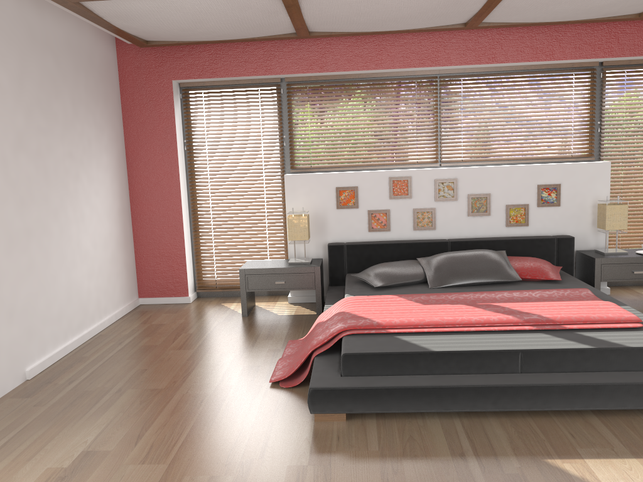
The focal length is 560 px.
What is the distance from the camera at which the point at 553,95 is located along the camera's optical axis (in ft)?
16.8

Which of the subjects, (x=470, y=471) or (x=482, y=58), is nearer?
(x=470, y=471)

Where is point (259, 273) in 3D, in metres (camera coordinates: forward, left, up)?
(4.77, 0.53, -0.28)

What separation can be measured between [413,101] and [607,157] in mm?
1879

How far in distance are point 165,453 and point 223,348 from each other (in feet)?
4.81

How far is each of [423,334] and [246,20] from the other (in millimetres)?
2542

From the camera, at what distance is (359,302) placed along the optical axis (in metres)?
3.83

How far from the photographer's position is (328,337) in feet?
10.7

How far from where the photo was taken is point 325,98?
5234 mm

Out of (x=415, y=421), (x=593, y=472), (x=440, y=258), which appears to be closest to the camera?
(x=593, y=472)

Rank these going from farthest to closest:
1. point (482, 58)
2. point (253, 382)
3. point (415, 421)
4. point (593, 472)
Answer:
point (482, 58) → point (253, 382) → point (415, 421) → point (593, 472)

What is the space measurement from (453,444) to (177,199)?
361cm

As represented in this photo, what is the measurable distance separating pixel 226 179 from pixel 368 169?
139cm

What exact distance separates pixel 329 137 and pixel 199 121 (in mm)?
1275

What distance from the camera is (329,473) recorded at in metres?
2.36

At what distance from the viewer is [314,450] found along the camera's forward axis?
2.54 meters

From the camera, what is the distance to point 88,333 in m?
4.36

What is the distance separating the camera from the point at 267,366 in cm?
363

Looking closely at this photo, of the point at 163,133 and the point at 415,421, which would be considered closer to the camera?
the point at 415,421

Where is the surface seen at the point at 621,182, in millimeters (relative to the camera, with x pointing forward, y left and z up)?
(5210, -2811, 543)

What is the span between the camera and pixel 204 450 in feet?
8.48

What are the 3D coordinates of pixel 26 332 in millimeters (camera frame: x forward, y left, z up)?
(3576, 1897, -587)

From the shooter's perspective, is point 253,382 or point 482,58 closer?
point 253,382
